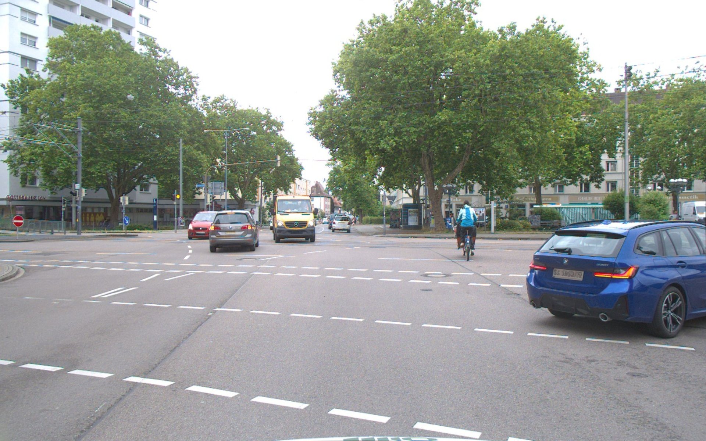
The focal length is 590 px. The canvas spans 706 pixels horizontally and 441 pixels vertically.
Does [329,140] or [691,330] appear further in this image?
[329,140]

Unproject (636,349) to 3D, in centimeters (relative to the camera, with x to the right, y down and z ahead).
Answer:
(327, 149, 698)

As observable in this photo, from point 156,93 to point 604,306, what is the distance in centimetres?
6996

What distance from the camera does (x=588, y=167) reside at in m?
78.7

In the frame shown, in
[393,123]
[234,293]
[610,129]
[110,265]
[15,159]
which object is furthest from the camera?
[610,129]

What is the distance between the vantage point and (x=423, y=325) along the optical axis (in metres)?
8.36

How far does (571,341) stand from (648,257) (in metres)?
1.47

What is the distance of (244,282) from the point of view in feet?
43.1

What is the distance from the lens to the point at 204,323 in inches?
335

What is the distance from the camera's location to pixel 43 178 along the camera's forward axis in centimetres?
6131

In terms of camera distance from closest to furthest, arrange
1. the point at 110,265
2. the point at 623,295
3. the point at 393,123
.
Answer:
the point at 623,295 → the point at 110,265 → the point at 393,123

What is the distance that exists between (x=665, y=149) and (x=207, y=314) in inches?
2565

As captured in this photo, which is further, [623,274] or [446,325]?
[446,325]

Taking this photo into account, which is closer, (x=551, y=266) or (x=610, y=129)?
(x=551, y=266)

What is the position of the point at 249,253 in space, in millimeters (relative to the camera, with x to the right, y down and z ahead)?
(-4165, 1314, 22622)

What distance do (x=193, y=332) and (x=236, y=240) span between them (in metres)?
14.9

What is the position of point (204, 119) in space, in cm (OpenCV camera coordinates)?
(-1768, -1062, 6822)

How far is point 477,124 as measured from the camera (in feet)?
151

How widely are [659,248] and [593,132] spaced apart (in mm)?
71371

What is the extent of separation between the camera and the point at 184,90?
72.4 metres

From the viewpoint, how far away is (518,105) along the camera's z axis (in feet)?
157

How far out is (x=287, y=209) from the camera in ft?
98.0

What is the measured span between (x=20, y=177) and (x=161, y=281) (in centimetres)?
6877
